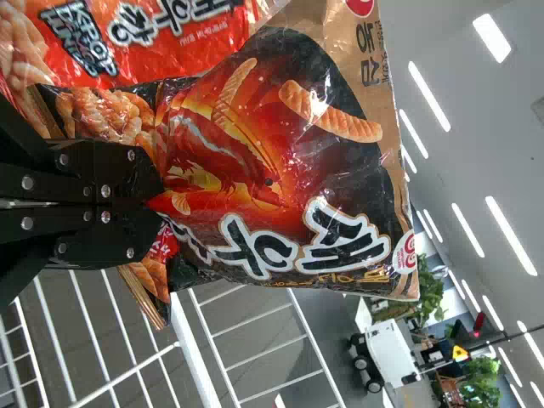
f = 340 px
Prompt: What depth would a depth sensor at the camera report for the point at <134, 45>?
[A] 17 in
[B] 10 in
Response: [B] 10 in

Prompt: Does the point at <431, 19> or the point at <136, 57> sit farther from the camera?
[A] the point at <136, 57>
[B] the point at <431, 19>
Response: [B] the point at <431, 19>

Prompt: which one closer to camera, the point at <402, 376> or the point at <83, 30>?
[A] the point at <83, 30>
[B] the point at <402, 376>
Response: [A] the point at <83, 30>

